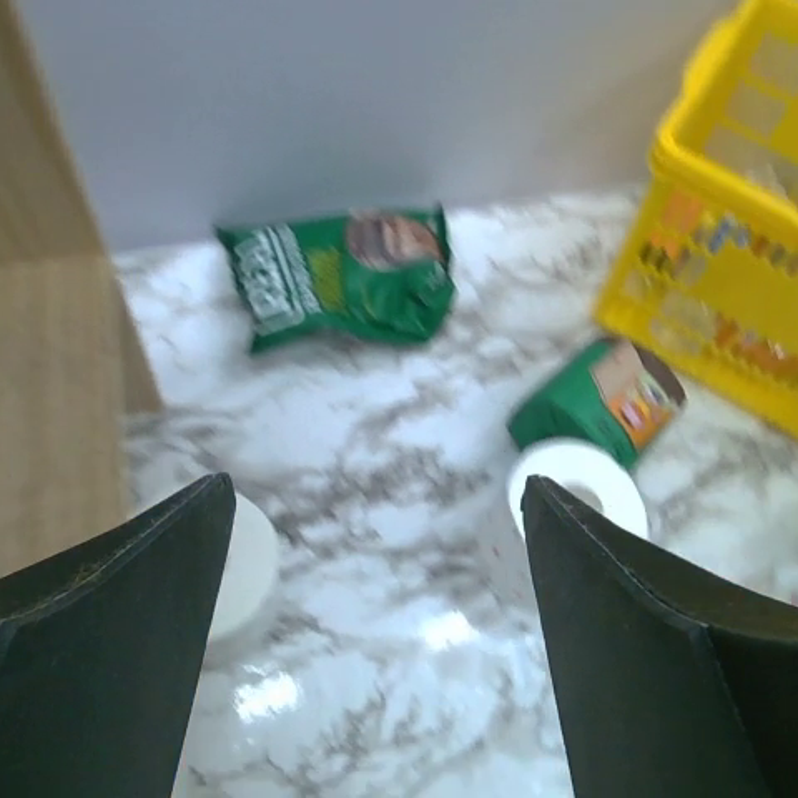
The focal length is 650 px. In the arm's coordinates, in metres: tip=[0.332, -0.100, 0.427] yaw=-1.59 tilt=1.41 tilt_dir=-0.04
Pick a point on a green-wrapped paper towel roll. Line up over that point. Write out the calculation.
Green-wrapped paper towel roll: pixel (615, 398)
Going straight down, the gripper lands at: (316, 700)
Gap right in the picture ≈ 0.229 m
Gap up in the picture ≈ 0.221 m
Picture right, in the arm's axes = (cos(yaw), sin(yaw)) = (cos(-1.59), sin(-1.59)) = (-0.019, -1.000)
Picture up, in the arm's axes = (-sin(yaw), cos(yaw)) = (1.000, -0.019)
Move = gap right × picture right + gap up × picture up = 0.229 × (-0.019, -1.000) + 0.221 × (1.000, -0.019) = (0.217, -0.233) m
Goal = tip + move = (0.332, -0.100) + (0.217, -0.233) = (0.549, -0.333) m
Distance to move = √(0.217² + (-0.233)²) = 0.318 m
Lined up before moving (within 0.02 m)? 0.318 ≥ 0.02, so no
